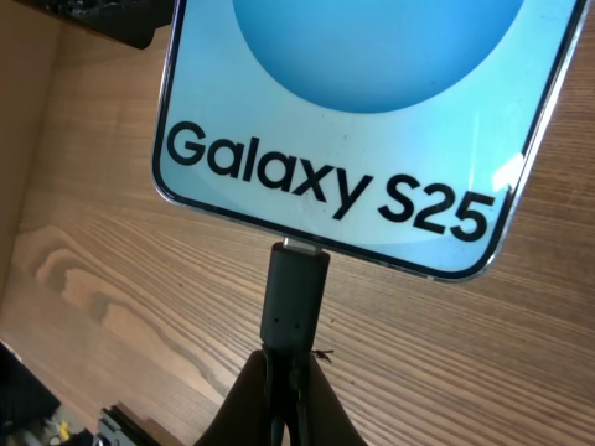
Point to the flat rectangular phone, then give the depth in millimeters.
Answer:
(373, 124), 69 millimeters

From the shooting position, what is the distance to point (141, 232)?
0.520 m

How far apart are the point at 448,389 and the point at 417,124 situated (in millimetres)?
286

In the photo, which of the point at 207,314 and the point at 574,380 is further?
the point at 207,314

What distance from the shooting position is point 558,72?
61mm

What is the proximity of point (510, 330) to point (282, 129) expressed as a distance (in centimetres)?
27.4

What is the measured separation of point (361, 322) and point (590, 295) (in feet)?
0.528

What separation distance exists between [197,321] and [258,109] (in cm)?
40.9

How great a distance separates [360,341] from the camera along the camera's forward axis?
341mm

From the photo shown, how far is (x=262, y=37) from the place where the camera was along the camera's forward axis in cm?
7.3

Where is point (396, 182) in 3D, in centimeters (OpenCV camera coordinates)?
(1.7, -0.7, 6.9)

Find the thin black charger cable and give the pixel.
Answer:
[296, 291]

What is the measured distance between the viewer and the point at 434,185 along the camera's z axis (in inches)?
2.68

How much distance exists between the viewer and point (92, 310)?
1.847 feet

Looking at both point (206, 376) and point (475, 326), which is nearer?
point (475, 326)

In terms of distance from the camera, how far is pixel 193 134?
0.252 ft

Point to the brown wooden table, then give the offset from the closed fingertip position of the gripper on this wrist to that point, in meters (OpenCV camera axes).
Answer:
[77,297], offset (-0.326, 0.078, 0.494)

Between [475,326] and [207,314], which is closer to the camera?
[475,326]

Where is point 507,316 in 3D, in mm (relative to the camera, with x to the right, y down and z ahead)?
(147, 65, 285)

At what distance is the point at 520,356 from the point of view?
0.912 feet
